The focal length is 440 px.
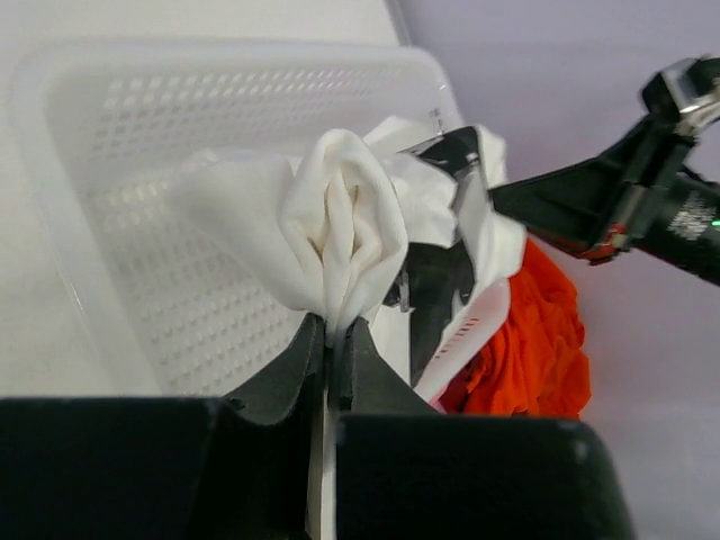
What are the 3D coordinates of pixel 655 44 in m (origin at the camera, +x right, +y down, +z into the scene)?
(0.311, -0.239, 0.455)

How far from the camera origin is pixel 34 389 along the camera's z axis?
25.0 centimetres

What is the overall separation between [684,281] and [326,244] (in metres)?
0.57

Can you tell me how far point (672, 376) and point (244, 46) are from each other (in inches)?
25.60

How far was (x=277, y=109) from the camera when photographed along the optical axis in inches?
13.26

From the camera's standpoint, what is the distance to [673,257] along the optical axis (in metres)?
0.29

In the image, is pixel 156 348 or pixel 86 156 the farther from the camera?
pixel 156 348

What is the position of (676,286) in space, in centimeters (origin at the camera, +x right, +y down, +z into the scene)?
(39.4, 1.7, 53.9)

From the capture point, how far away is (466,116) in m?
0.61

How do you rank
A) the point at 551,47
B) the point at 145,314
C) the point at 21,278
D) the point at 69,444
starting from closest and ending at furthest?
1. the point at 69,444
2. the point at 21,278
3. the point at 145,314
4. the point at 551,47

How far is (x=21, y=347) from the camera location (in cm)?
24.8

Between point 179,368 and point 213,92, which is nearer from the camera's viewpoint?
point 213,92

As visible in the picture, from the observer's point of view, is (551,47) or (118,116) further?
(551,47)

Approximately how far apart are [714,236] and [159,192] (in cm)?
37.3

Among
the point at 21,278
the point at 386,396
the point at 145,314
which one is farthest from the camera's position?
the point at 145,314

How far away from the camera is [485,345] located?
1.541 ft

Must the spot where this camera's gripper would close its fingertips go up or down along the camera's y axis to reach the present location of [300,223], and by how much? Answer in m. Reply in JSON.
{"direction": "up", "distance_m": 0.033}

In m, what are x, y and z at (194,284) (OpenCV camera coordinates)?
(-0.120, 0.008, 0.320)

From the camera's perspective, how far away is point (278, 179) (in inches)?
5.48

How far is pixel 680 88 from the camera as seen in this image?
287 millimetres

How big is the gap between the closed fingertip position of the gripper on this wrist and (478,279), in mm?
144

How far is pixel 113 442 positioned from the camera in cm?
3.2

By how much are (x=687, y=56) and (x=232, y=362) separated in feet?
1.74

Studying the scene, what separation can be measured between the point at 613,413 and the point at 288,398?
2.417ft

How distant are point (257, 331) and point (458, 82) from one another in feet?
1.48

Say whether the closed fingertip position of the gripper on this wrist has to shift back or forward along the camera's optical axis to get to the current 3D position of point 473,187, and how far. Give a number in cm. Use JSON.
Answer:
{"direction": "forward", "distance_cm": 13.5}

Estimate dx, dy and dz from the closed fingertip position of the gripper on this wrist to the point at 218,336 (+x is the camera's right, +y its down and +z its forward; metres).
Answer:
(-0.098, 0.030, 0.179)
